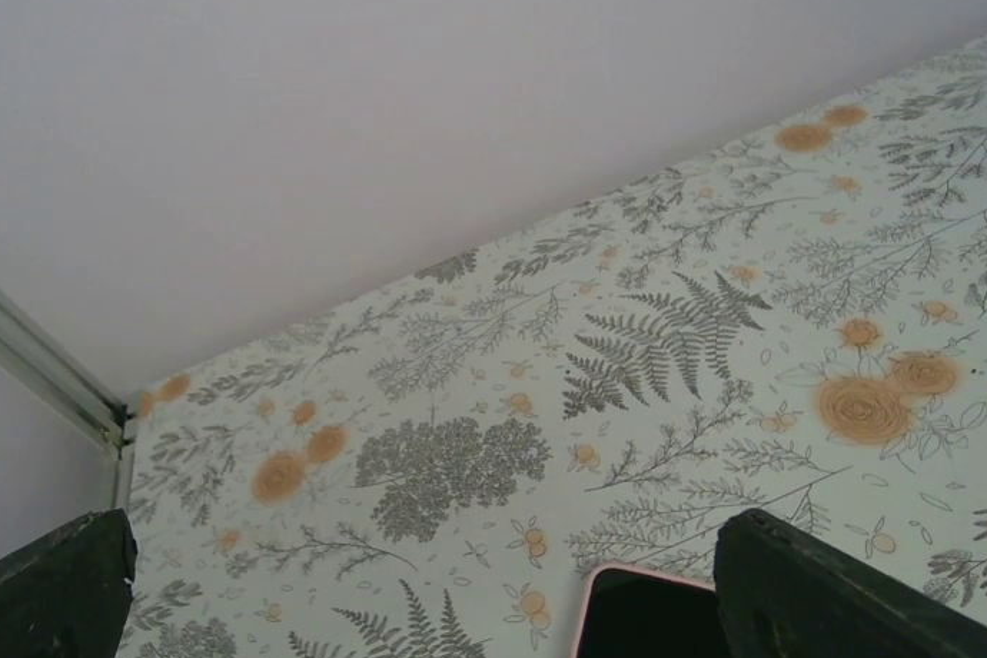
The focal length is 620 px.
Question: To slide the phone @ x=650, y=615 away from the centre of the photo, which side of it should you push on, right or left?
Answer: left

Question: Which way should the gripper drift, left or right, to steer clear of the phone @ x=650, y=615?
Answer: left

